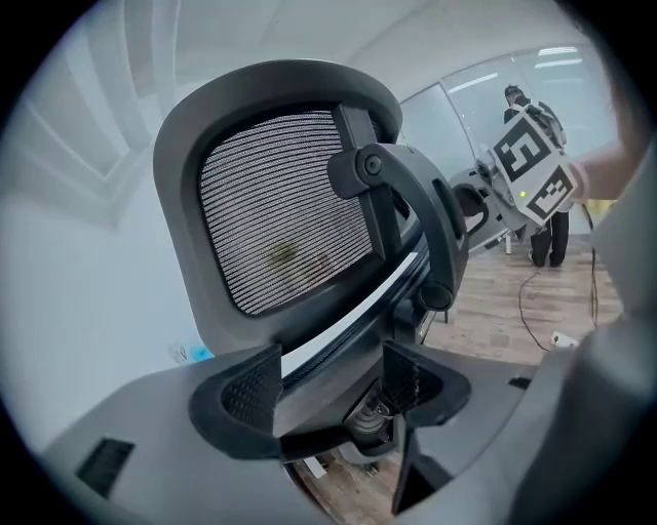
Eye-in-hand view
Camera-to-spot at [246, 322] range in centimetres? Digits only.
9.3
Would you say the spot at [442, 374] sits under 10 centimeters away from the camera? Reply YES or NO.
YES
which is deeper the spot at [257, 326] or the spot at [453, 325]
spot at [453, 325]
